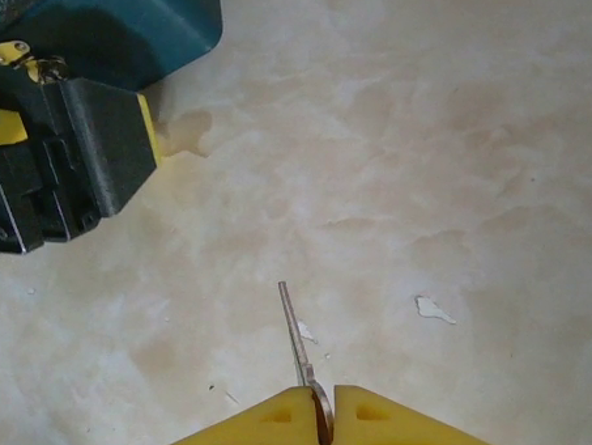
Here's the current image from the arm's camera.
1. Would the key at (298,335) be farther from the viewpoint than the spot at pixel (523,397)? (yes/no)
Yes
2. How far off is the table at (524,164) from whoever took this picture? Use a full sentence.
From the viewpoint of this photo, the table at (524,164) is 18.3 cm away.
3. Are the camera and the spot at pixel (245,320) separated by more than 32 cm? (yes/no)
No
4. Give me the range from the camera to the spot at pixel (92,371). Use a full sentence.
From the viewpoint of this photo, the spot at pixel (92,371) is 25.8 cm away.
